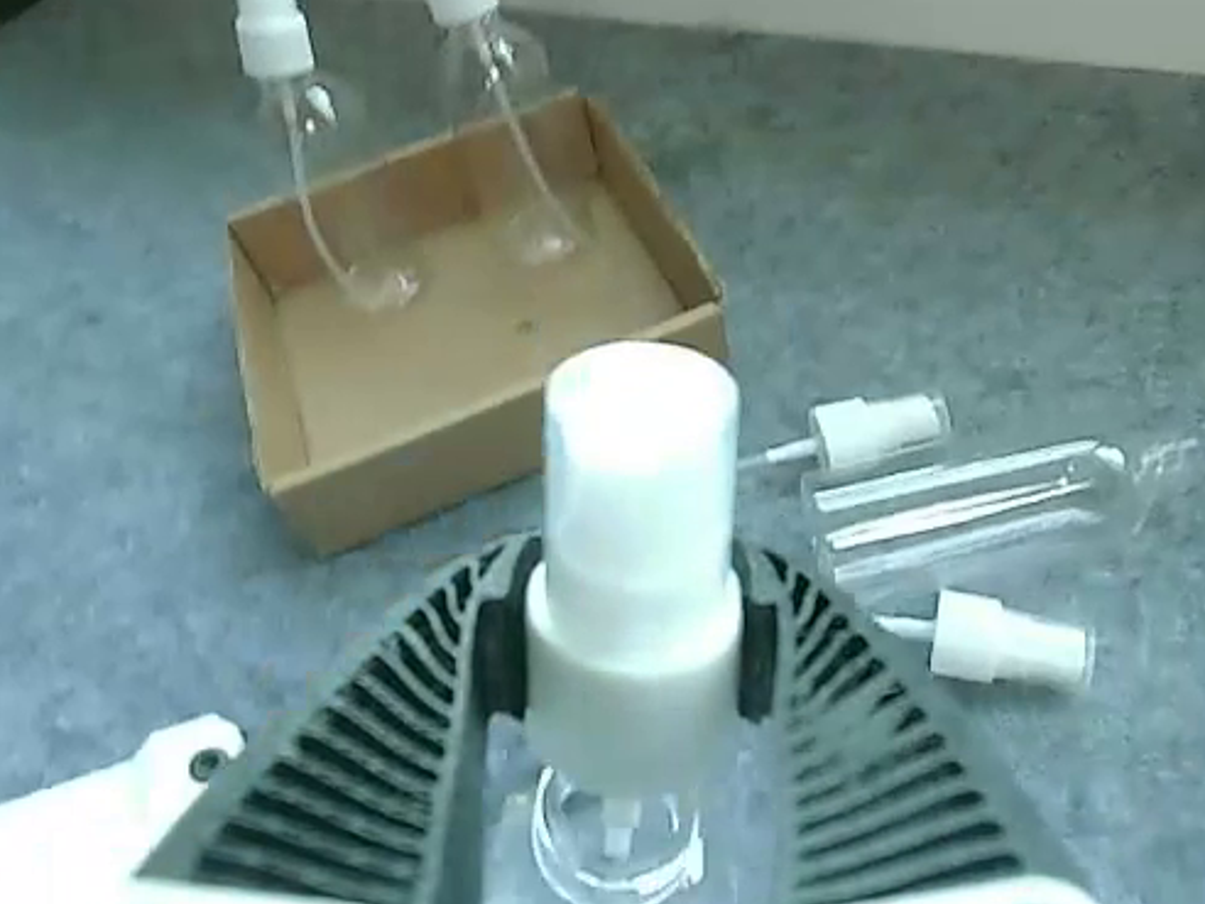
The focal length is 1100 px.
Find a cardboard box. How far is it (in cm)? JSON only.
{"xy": [432, 437], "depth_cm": 33.9}
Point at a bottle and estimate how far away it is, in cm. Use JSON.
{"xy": [312, 111], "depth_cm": 37.9}
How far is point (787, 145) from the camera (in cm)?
46.8
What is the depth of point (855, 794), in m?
0.091
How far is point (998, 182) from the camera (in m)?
0.431
